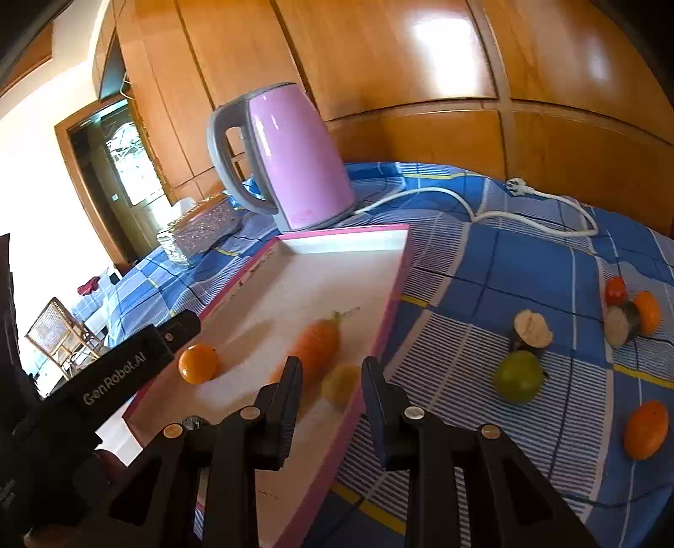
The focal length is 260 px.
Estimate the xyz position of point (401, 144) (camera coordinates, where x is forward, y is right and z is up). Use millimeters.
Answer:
(423, 134, 284)

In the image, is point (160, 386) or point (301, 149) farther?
point (301, 149)

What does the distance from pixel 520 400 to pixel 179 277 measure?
0.56m

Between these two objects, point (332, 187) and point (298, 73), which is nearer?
point (332, 187)

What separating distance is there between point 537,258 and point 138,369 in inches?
12.67

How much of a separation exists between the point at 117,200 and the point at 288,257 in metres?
4.30

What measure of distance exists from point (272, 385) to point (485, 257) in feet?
0.79

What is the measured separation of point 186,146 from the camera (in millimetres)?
824

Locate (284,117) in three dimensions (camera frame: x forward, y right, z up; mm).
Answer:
(296, -65, 245)

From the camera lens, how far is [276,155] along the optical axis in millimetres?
322

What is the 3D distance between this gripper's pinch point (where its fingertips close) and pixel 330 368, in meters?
0.06

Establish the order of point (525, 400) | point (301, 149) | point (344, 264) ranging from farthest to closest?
point (301, 149) → point (344, 264) → point (525, 400)

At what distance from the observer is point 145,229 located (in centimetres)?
324.3

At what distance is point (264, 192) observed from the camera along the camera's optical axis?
360mm

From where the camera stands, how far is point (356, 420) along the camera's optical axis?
14.3cm

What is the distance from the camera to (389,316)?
0.18 metres

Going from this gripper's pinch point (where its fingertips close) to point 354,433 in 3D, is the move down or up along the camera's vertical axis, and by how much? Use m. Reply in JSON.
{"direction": "down", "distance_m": 0.048}

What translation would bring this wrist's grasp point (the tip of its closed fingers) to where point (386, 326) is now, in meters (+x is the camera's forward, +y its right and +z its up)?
(0.047, 0.037, 0.014)

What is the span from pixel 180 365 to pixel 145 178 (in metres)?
4.46

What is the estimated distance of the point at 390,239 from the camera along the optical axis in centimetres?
27.3

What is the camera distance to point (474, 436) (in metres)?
0.07

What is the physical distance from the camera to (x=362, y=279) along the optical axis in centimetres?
25.8

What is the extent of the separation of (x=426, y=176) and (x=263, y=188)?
0.934ft

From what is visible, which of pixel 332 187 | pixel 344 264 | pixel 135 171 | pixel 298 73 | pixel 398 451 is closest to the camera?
pixel 398 451

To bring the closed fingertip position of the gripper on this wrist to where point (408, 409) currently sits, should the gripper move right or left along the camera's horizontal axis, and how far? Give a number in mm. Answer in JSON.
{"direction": "right", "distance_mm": 25}

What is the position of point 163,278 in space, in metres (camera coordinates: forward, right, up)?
(0.508, -0.388, 0.037)

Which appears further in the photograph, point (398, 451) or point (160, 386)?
point (160, 386)
